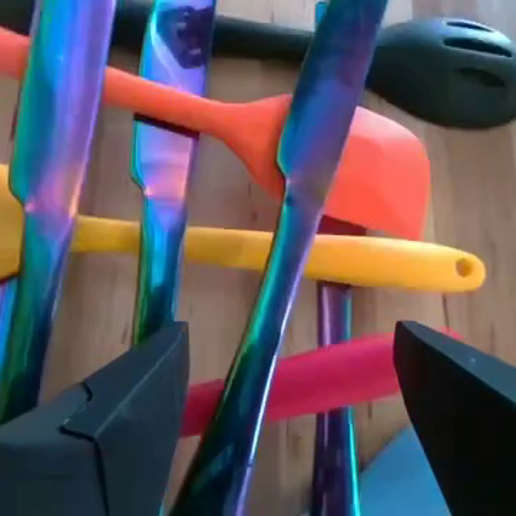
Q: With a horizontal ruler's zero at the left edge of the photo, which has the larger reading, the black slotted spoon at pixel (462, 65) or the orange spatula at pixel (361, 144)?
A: the black slotted spoon
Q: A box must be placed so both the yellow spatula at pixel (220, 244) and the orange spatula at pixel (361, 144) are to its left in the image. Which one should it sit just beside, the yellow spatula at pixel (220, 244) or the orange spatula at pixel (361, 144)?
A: the orange spatula
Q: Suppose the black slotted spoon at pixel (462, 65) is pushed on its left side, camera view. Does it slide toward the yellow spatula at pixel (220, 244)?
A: no
